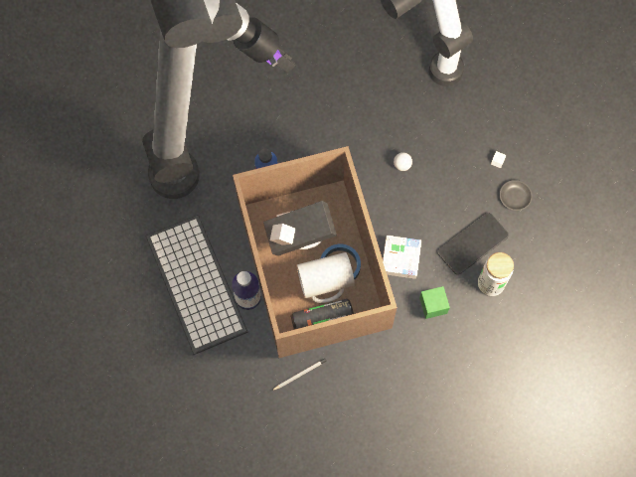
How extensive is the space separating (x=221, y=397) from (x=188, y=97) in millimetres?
663

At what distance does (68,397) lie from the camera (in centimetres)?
243.3

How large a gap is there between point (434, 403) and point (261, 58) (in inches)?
32.92

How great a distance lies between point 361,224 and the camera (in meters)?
2.475

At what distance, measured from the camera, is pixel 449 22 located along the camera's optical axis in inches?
97.39

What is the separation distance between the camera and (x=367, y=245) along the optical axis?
246.8 cm

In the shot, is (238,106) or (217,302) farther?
(238,106)

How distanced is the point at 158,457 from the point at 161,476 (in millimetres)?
41

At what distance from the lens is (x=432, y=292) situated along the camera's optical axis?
8.056 feet

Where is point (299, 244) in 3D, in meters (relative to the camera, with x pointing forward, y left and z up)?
(2.429, 0.040, -0.014)

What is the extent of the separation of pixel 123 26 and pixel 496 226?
1.030 meters

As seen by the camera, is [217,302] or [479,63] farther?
[479,63]

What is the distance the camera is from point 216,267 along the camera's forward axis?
251.1 centimetres

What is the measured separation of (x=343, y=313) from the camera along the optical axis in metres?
2.437

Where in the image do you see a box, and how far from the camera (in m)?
[305,227], 2.425 m

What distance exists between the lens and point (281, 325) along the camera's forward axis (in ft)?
8.140

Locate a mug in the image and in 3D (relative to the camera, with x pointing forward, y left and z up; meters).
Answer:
[326, 276], at (2.416, -0.018, -0.083)

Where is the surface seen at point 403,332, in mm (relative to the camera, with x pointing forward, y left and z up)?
(2478, -191, -209)
